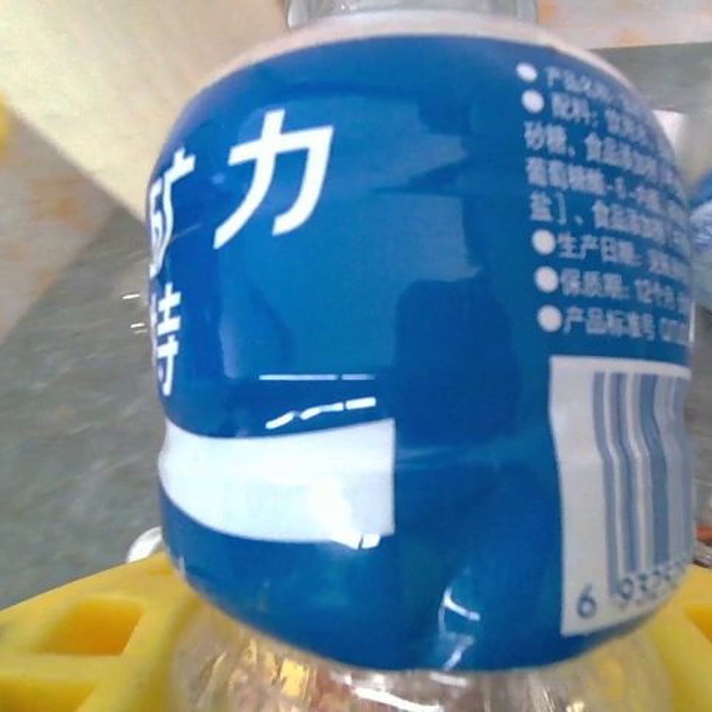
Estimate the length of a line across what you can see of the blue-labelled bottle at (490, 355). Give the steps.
Actual size ≈ 6.5 cm
Opposite edges: (154, 357), (688, 354)
Apparent size = √((688 − 154)² + (357 − 354)²) = 534 px
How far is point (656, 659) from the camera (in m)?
0.062
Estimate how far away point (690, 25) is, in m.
0.415
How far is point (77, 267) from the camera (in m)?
0.579
